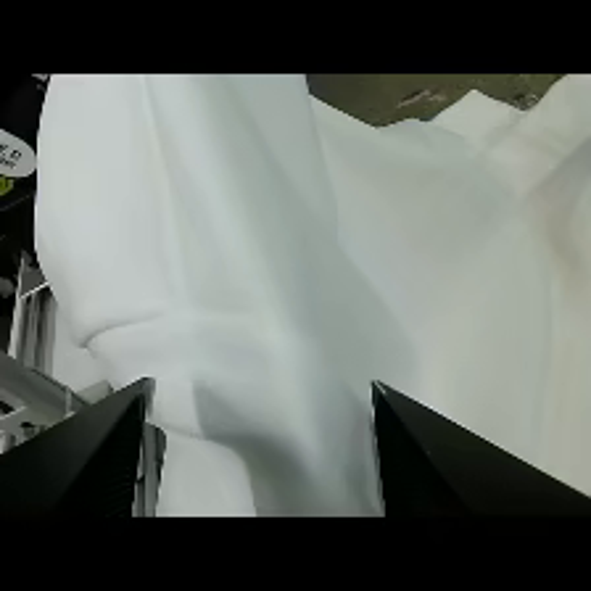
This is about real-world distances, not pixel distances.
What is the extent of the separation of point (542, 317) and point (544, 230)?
7.0cm

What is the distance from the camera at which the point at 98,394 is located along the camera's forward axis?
0.538 metres

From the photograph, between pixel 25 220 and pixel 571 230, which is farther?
pixel 25 220

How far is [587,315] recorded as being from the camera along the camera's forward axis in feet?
1.164

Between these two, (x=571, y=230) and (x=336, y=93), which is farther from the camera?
(x=336, y=93)

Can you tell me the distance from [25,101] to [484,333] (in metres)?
0.476

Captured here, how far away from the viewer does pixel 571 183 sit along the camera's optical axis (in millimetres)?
412

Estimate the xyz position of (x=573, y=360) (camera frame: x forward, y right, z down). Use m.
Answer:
(0.344, 0.180, 0.018)

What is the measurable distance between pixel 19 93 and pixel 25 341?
24.6 cm

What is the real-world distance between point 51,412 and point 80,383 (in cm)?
11.5

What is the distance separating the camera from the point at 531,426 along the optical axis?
33.4 centimetres

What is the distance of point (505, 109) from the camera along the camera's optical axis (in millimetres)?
483

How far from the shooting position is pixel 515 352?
1.175ft

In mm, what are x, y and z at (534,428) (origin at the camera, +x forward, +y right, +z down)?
(333, 152, 55)

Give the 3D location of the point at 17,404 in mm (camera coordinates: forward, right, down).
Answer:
(432, -171, 55)

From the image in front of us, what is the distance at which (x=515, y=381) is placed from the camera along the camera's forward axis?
0.350 metres

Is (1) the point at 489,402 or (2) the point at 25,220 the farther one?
(2) the point at 25,220

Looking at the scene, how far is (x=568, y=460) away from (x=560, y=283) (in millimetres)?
114

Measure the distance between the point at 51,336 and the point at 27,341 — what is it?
0.088 ft

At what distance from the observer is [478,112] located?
1.624 ft

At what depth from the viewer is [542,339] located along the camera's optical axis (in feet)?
1.173
